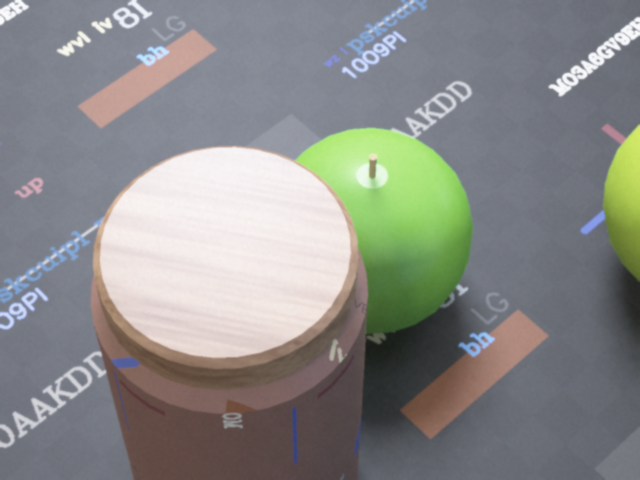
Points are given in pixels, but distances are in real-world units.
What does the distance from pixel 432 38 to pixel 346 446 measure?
22.3cm

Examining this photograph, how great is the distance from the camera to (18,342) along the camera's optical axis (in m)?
0.509

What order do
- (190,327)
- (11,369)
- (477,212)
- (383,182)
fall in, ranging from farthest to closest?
(477,212), (11,369), (383,182), (190,327)

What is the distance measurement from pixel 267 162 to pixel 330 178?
3.68 inches

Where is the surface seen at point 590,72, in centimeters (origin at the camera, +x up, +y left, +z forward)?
(6.7, -10.8, 57.8)

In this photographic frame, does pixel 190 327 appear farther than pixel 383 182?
No

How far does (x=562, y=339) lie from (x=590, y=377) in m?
0.017

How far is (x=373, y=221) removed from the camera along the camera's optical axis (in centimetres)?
46.3

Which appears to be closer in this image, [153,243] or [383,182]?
[153,243]

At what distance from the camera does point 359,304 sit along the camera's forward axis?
37.6 centimetres

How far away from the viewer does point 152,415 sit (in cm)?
37.4

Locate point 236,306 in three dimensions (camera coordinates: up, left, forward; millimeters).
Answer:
(-16, 20, 355)

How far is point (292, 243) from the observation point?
365 mm

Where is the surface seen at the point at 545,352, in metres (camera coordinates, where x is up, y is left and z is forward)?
(-0.039, -0.079, 0.507)

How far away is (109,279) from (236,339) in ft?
0.119

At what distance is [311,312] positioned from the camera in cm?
35.4

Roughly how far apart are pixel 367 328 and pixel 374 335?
0.029 m

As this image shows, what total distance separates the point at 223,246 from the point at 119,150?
0.663ft

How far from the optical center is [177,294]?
357 mm

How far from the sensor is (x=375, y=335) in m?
0.511

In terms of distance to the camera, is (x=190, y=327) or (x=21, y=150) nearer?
(x=190, y=327)

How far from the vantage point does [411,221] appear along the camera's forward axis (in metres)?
0.465

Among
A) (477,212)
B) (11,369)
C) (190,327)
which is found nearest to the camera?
(190,327)
